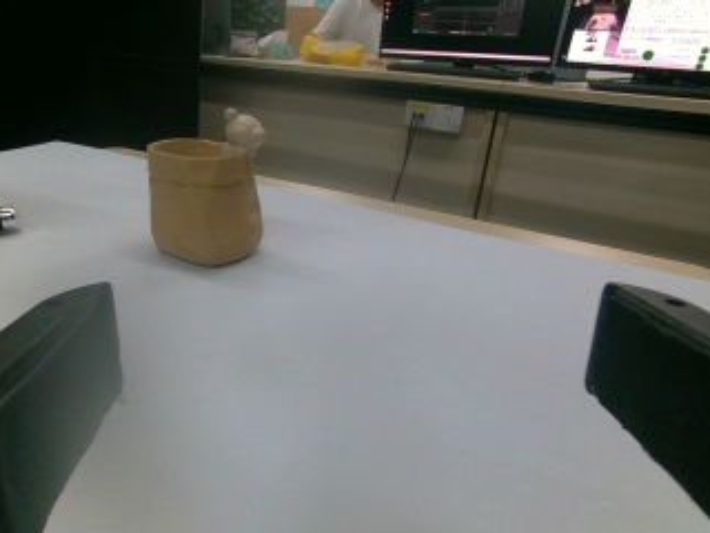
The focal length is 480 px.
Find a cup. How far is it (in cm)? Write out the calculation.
Pixel: (205, 200)
Endpoints: (152, 204), (258, 198)
Apparent size = sqrt((258 - 152)^2 + (204 - 198)^2) = 106 px
Actual size ≈ 7.6 cm
Distance from the camera = focal length * actual size / apparent size = 480 * 7.6 / 106 = 34.4 cm
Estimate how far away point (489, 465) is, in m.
0.196
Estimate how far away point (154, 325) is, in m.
0.276
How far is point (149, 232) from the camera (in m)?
0.399
